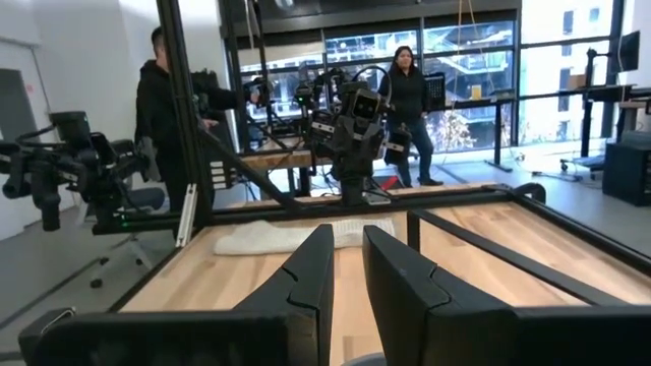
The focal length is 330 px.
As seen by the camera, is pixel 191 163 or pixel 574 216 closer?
pixel 191 163

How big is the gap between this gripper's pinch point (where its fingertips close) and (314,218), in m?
0.676

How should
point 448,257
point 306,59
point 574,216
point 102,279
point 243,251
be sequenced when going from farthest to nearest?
1. point 306,59
2. point 574,216
3. point 102,279
4. point 243,251
5. point 448,257

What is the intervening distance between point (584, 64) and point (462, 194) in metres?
4.911

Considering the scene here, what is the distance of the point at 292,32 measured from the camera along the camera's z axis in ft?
14.989

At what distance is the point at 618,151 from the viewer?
3021mm

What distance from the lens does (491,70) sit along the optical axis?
4.478 m

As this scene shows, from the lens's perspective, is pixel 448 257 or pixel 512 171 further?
pixel 512 171

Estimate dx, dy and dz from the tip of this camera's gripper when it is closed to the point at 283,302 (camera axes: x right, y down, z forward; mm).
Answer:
(-18, 3, -49)

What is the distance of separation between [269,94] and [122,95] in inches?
90.45

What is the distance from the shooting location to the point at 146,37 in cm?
401.0

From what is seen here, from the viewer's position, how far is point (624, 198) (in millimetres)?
2981

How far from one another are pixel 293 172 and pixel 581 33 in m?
4.551

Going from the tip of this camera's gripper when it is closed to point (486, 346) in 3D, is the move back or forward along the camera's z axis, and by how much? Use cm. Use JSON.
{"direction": "back", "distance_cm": 6.4}

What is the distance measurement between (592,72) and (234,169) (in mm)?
4990

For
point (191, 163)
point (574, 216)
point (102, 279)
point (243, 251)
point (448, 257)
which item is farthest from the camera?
point (574, 216)

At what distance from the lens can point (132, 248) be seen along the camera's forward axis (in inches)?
105.35

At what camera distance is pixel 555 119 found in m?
4.477

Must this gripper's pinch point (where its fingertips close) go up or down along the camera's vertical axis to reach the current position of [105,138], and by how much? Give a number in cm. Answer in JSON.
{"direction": "up", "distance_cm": 12.1}

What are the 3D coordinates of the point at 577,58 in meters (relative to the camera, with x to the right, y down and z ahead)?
(3.335, -1.618, 4.321)

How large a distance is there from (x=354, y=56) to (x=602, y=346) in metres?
4.867

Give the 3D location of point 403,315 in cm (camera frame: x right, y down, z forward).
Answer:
(1.8, 3.0, 7.4)

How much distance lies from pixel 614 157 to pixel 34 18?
6214mm

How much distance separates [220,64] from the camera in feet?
13.134

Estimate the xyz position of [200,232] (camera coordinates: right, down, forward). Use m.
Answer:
(-0.282, 0.117, 0.759)

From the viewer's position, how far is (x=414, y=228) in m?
0.244

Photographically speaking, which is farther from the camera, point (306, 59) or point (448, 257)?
point (306, 59)
